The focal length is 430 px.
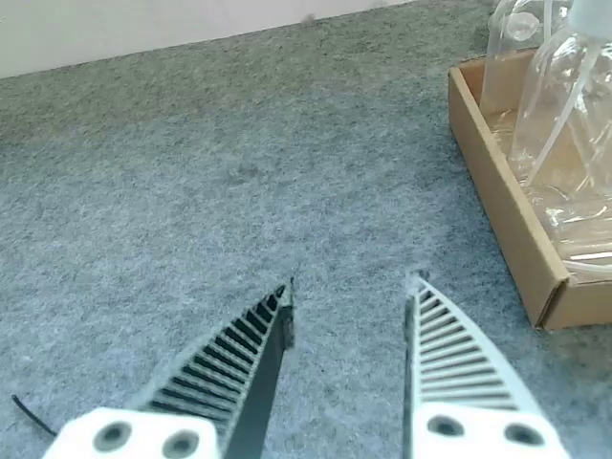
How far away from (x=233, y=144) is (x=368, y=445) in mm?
220

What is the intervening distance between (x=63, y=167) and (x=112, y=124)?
0.05m

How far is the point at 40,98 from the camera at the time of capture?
422mm

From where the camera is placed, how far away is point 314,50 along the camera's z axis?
381 mm

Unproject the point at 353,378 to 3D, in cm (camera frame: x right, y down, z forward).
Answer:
(2.1, 6.7, 19.4)

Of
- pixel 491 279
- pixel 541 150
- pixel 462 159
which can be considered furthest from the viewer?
pixel 462 159

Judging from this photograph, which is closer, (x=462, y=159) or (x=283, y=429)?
(x=283, y=429)

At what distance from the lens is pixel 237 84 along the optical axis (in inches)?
14.49

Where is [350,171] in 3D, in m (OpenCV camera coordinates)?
(0.028, -0.037, 0.277)

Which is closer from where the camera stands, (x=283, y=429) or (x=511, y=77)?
(x=283, y=429)

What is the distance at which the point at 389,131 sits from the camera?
0.964 feet

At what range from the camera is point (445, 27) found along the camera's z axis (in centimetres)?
36.2

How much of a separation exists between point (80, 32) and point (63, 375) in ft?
1.16

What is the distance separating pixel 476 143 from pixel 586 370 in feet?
0.38

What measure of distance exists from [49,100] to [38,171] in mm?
109

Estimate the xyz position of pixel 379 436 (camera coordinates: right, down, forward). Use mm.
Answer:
(30, 85, 178)

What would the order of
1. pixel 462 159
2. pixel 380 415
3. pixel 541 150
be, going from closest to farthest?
pixel 380 415, pixel 541 150, pixel 462 159

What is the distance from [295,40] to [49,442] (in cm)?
35.3

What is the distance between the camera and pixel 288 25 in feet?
1.37

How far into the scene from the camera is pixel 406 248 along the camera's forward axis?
0.23 meters

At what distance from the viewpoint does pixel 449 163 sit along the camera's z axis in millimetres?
264

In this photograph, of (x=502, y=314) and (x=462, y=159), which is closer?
(x=502, y=314)

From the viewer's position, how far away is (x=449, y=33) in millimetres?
354
